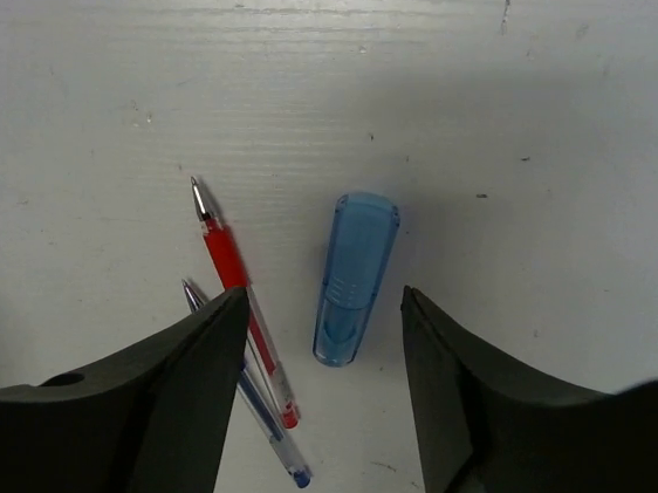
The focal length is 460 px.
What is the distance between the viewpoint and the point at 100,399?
0.062 m

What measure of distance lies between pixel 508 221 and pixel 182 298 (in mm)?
154

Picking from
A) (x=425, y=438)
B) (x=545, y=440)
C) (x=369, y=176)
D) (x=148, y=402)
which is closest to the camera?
(x=545, y=440)

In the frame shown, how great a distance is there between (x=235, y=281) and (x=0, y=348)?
0.143 meters

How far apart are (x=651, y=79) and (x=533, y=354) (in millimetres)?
127

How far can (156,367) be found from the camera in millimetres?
83

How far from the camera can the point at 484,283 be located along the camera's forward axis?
0.670 ft

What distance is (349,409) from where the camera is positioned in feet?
0.791

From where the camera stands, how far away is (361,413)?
0.241 metres

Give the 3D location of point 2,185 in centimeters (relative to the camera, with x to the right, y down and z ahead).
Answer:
(-14.6, -2.7, 20.8)

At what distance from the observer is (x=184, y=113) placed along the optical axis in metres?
0.186

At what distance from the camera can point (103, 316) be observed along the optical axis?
0.232 meters

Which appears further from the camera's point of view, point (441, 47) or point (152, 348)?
point (441, 47)

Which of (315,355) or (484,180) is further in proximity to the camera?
(315,355)

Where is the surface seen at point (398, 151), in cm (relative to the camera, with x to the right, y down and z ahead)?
(2.8, -3.8, 18.4)

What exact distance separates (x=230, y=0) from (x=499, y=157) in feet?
0.389

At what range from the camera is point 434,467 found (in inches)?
3.93

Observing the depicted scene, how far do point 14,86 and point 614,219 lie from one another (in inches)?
9.96

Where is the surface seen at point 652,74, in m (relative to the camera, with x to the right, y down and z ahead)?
(0.119, -0.064, 0.163)

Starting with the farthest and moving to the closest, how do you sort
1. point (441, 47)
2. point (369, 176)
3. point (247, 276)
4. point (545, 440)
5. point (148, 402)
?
point (247, 276), point (369, 176), point (441, 47), point (148, 402), point (545, 440)

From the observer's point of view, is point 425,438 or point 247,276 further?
point 247,276

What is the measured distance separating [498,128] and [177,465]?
0.157m

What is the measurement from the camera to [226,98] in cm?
18.3
